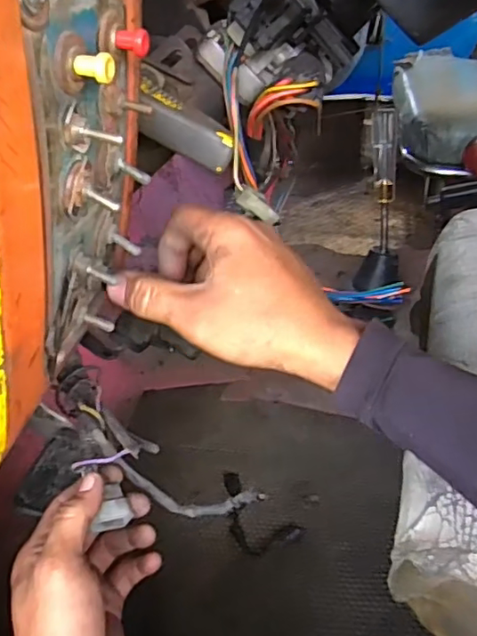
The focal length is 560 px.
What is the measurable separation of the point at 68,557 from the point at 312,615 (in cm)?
37.5

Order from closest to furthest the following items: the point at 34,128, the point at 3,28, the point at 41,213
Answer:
1. the point at 3,28
2. the point at 34,128
3. the point at 41,213

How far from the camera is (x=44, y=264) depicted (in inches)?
10.68

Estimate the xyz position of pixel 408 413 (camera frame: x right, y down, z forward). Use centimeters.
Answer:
(8.8, 4.8, 28.9)

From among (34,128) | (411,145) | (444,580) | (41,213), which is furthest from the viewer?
(411,145)

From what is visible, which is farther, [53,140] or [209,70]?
[209,70]

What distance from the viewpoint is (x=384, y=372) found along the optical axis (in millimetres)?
289

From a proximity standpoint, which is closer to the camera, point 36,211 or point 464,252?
point 36,211

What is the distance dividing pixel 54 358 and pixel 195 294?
8.5cm

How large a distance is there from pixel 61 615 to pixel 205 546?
372mm

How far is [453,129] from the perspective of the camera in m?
0.979

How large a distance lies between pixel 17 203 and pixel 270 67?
0.255 meters

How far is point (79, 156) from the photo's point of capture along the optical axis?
27.1 centimetres

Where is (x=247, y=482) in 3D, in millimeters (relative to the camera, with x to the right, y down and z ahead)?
(16, 216, 788)

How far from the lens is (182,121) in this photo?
1.226ft

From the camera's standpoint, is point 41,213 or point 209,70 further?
point 209,70

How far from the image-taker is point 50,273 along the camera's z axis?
0.281 metres

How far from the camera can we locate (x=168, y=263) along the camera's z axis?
1.183 feet

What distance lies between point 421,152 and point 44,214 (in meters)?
0.891

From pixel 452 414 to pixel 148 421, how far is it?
65.8 cm

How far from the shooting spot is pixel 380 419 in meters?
0.295

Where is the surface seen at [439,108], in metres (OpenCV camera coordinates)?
(0.551, -0.579, 1.449)

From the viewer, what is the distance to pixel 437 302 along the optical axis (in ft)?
1.794
